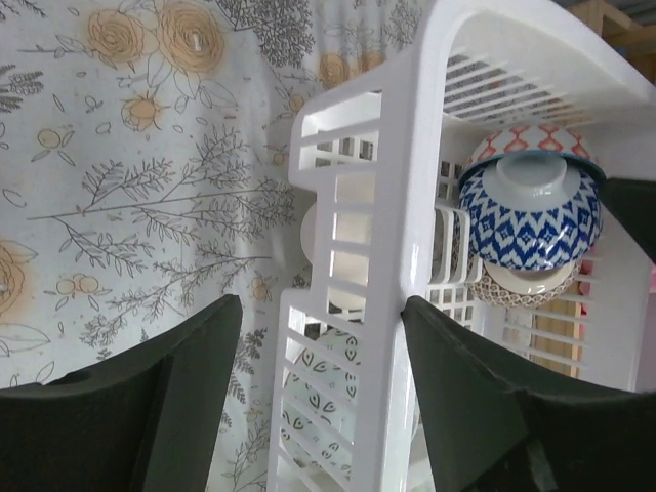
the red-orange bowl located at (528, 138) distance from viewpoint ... 30.7 cm
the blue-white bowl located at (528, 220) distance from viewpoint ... 30.3 cm
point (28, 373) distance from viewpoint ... 20.4 cm
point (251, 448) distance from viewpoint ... 28.8 cm
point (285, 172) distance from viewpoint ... 28.2 cm
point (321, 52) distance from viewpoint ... 29.0 cm
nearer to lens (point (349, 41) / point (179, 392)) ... point (179, 392)
